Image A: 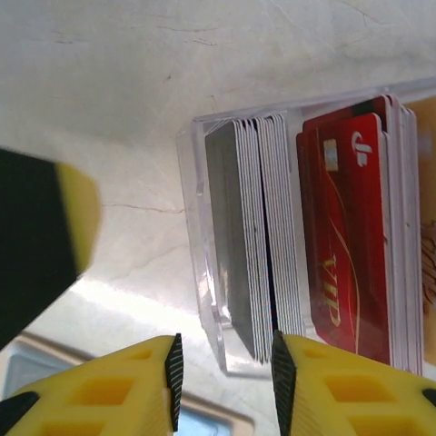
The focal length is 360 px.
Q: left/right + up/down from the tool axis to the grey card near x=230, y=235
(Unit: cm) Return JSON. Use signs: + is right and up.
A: {"right_cm": 0.2, "up_cm": 0.6}
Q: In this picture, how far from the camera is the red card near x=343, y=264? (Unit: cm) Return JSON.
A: {"result_cm": 12.6}
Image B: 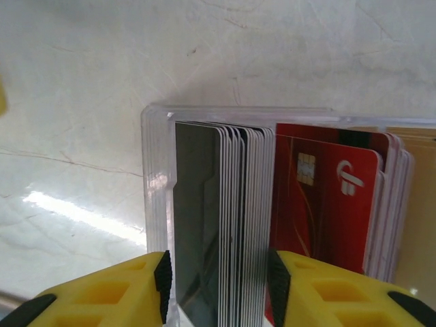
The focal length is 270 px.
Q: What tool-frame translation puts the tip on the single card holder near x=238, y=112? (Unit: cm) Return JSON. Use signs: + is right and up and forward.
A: {"right_cm": 1.0, "up_cm": 3.7, "forward_cm": 6.4}
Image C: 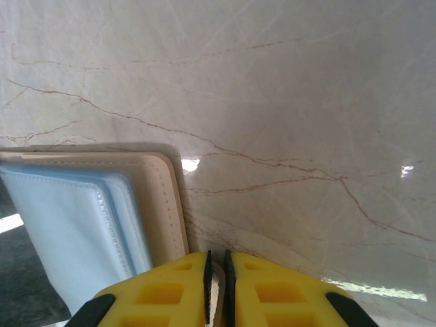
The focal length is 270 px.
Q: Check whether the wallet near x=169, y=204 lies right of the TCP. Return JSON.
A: {"result": false}
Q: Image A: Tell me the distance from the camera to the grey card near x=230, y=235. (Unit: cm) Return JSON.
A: {"result_cm": 13.9}
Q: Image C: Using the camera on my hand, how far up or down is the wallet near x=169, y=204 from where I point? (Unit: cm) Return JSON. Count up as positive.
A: {"up_cm": 2.4}
